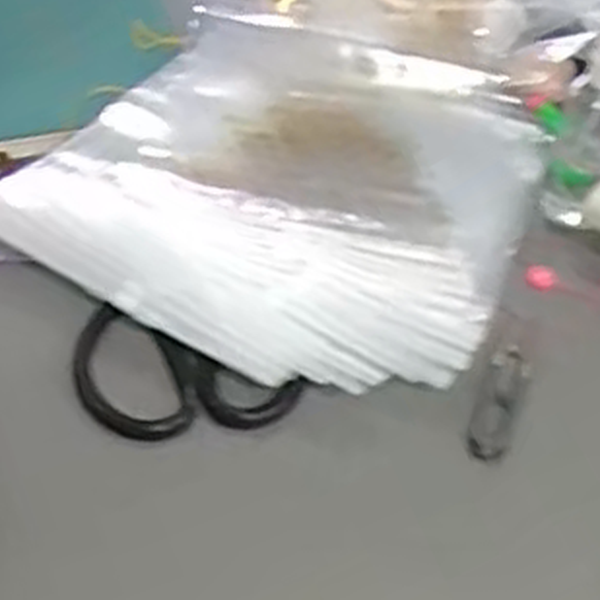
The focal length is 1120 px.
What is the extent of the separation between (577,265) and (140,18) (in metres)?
0.338

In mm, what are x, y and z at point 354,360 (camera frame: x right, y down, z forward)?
(27, 29, 558)

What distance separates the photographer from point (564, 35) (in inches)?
30.23

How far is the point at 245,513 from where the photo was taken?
1.758 ft

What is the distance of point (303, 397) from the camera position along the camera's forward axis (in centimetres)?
55.8

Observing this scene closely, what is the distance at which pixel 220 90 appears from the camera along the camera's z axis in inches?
28.59

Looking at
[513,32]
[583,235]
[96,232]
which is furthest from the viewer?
[513,32]

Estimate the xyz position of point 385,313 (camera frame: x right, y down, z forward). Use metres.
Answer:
(0.044, 0.006, 0.577)

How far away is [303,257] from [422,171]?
0.114 m

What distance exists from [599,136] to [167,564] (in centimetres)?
35.2

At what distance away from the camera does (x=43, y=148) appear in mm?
692

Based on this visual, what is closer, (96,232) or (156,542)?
(156,542)

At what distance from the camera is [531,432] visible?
56.8cm

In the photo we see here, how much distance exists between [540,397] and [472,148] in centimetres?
17.7

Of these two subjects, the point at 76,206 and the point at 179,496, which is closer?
the point at 179,496

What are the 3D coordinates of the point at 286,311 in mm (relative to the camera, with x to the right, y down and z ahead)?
(-7, 5, 572)

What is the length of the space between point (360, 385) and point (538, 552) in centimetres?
11.2

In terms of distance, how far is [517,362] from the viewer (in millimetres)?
597

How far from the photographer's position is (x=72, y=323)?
597 millimetres

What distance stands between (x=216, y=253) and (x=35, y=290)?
105 millimetres

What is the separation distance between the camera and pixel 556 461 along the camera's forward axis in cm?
55.9

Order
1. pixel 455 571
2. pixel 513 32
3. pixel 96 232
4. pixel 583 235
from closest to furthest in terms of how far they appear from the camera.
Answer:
1. pixel 455 571
2. pixel 96 232
3. pixel 583 235
4. pixel 513 32
